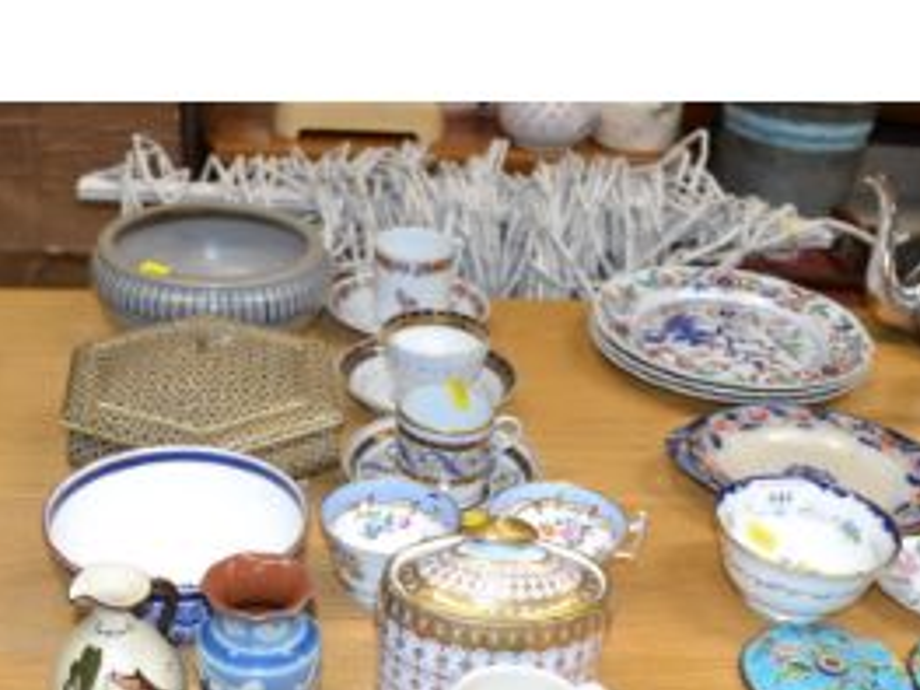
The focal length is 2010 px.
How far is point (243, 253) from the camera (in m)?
1.66
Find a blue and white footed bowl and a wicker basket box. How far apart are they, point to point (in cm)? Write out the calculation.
Blue and white footed bowl: at (176, 516), depth ≈ 138.1 cm
Wicker basket box: at (208, 394), depth ≈ 142.9 cm
Difference in the image plane ≈ 9.2 cm
Depth difference = 142.9 − 138.1 = 4.8 cm
Distance = √(difference in the image plane² + depth difference²) = √(9.2² + 4.8²) = 10.4 cm
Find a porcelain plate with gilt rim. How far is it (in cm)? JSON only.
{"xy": [820, 453], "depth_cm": 150.5}
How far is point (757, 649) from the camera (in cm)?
132.3
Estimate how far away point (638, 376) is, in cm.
159.9
